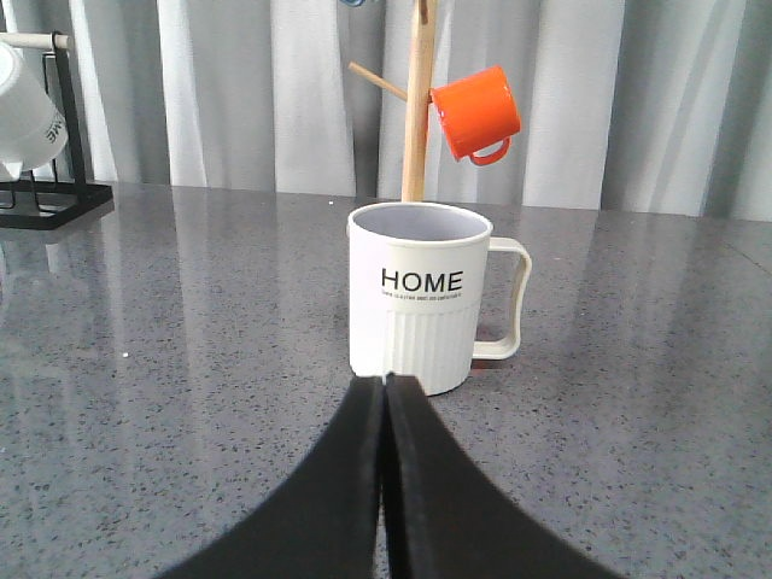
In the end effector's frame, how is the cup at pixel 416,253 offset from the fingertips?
1.3 cm to the right, 2.6 cm down, 19.2 cm forward
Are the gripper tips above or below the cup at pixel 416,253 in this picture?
Below
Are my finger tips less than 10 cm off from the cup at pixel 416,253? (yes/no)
No
